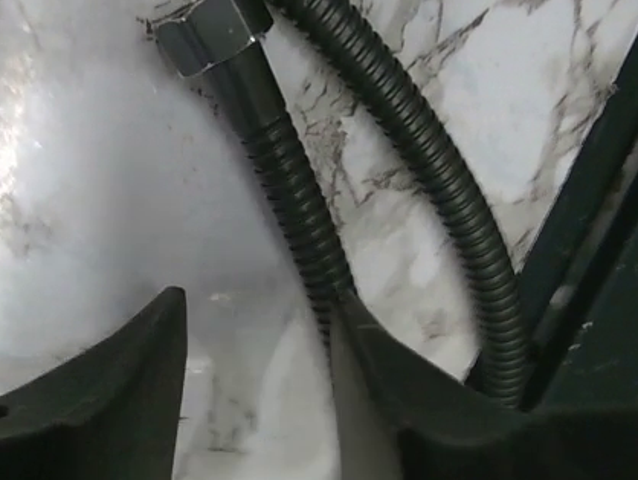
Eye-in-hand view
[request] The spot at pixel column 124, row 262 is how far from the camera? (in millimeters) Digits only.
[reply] 153
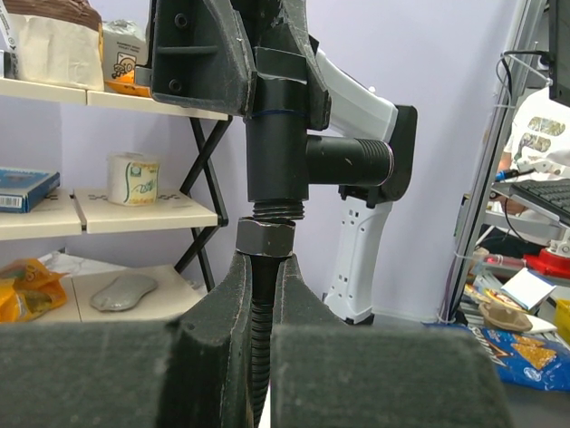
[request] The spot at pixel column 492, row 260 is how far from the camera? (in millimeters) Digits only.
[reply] 1282
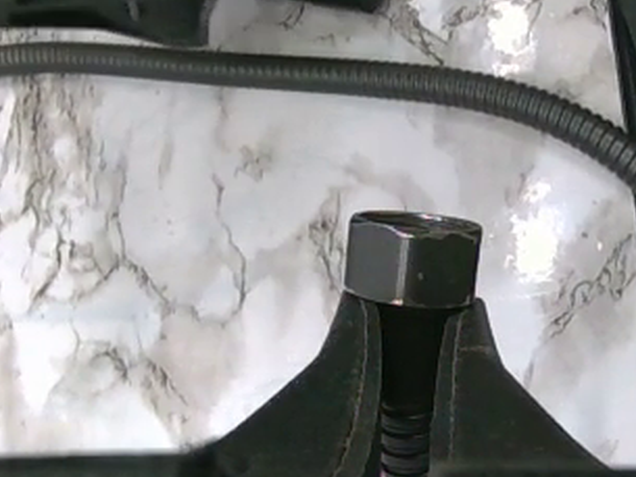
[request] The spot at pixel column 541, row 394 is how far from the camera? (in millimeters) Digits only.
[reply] 258
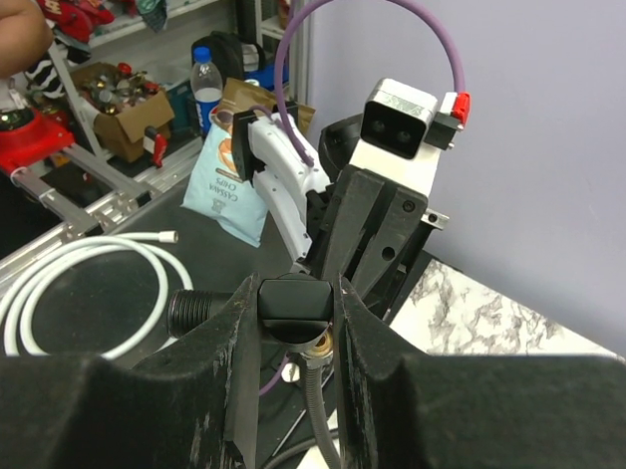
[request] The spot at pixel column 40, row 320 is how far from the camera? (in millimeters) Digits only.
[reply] 624
